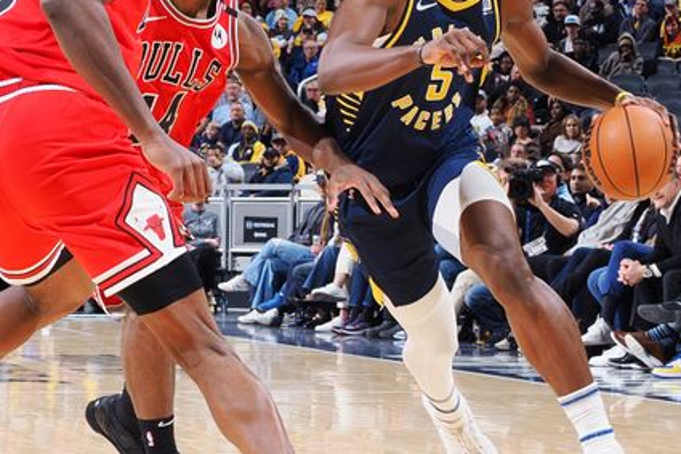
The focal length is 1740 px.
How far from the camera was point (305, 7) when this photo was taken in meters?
21.8

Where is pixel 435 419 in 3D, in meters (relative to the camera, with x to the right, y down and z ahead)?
(0.28, 0.58, 5.23)

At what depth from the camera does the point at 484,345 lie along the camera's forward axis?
11.8m

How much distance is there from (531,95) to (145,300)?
14.2m

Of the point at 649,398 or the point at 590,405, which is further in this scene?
the point at 649,398

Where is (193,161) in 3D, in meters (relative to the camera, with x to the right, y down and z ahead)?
(-0.31, -0.14, 3.64)

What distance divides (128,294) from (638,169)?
214cm

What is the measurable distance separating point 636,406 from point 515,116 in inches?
343

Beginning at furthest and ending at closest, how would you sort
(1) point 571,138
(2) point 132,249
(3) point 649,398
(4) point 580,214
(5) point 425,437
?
(1) point 571,138 > (4) point 580,214 > (3) point 649,398 > (5) point 425,437 > (2) point 132,249

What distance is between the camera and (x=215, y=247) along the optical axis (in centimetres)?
1470

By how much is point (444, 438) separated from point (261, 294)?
917 cm

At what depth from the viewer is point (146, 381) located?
14.9 feet

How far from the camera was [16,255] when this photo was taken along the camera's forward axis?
414 centimetres

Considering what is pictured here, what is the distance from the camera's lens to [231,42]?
15.4 feet

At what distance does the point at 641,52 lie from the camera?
19024mm

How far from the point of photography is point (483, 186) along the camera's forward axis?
16.1ft

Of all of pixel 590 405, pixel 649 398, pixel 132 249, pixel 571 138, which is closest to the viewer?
pixel 132 249

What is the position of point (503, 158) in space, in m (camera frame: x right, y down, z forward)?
(1.29, -0.54, 13.75)

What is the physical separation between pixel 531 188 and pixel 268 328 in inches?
131

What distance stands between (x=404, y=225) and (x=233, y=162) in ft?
38.2

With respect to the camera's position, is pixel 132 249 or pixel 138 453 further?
pixel 138 453

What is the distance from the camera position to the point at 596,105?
530cm

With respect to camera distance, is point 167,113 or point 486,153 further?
point 486,153
